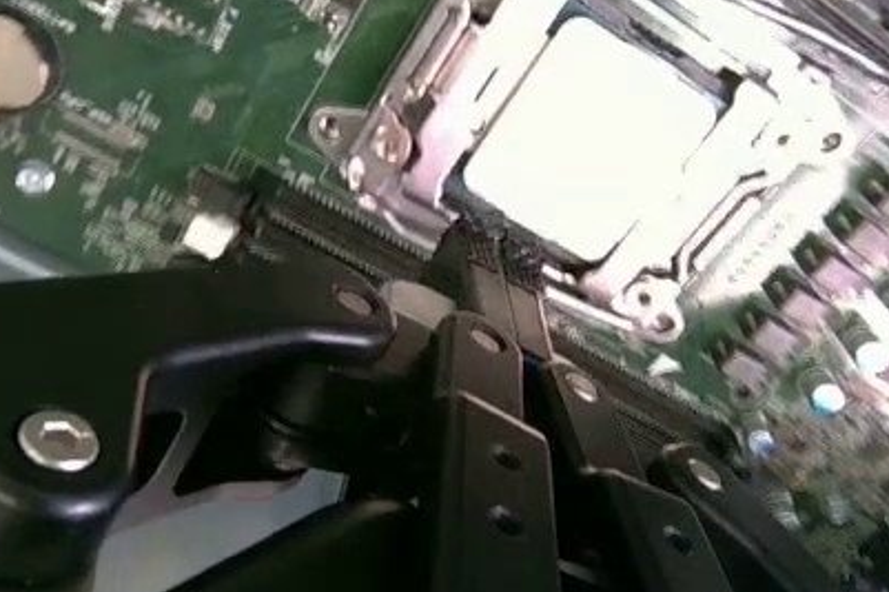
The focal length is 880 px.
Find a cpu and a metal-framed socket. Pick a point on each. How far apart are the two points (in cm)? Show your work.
Cpu: pixel (593, 145), depth ≈ 18.5 cm
Metal-framed socket: pixel (437, 23), depth ≈ 17.6 cm
Difference across the image ≈ 4.0 cm
Depth difference = 18.5 − 17.6 = 0.9 cm
Distance = √(difference across the image² + depth difference²) = √(4.0² + 0.9²) = 4.1 cm
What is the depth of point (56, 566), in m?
0.07
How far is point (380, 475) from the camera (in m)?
0.11
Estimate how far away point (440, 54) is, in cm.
17.7
